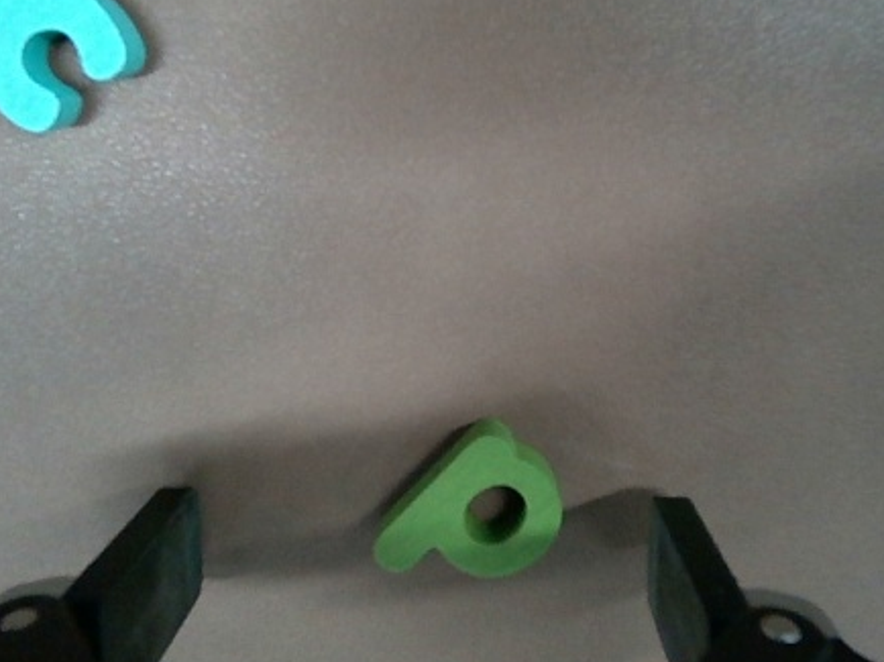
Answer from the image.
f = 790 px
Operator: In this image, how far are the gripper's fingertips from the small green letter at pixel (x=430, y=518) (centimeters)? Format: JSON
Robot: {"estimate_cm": 2.7}
